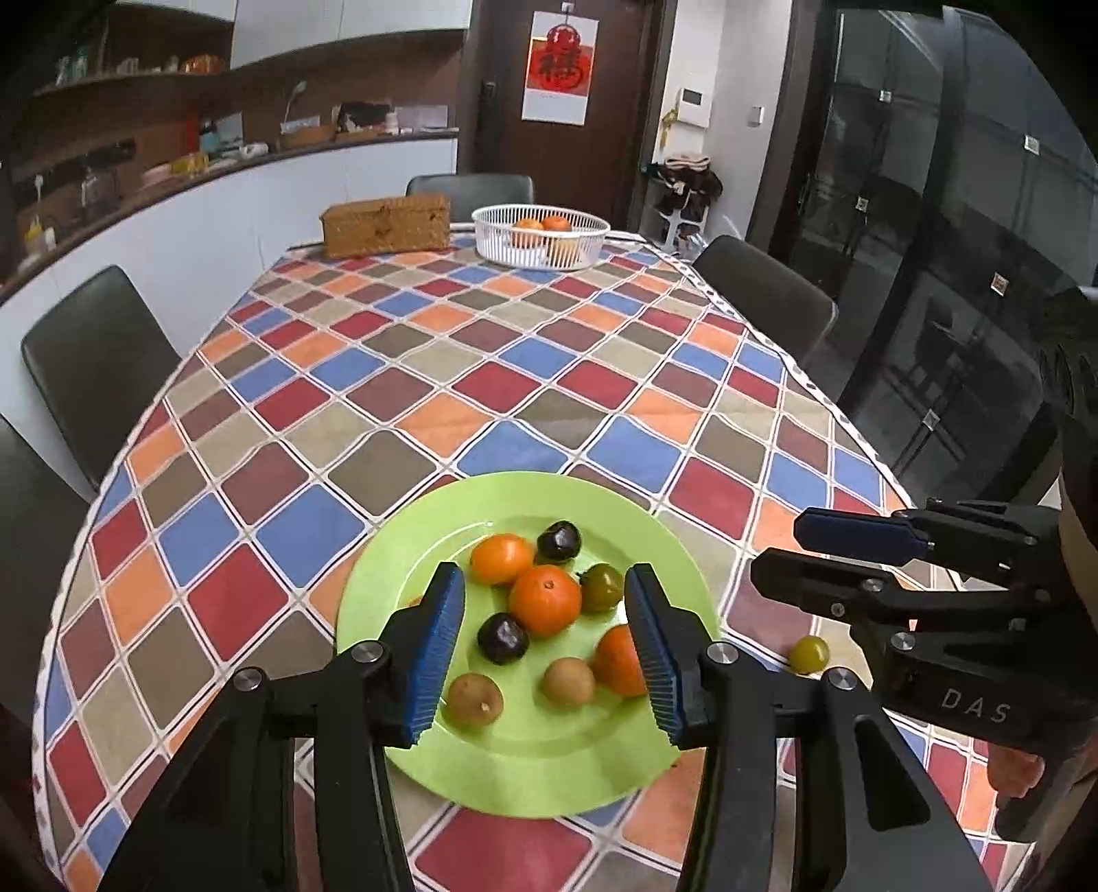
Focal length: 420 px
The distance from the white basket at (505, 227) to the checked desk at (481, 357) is 34 centimetres.
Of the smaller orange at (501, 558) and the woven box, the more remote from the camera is the woven box.
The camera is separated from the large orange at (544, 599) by 22 centimetres.
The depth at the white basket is 63 centimetres.
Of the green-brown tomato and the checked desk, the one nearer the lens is the green-brown tomato.
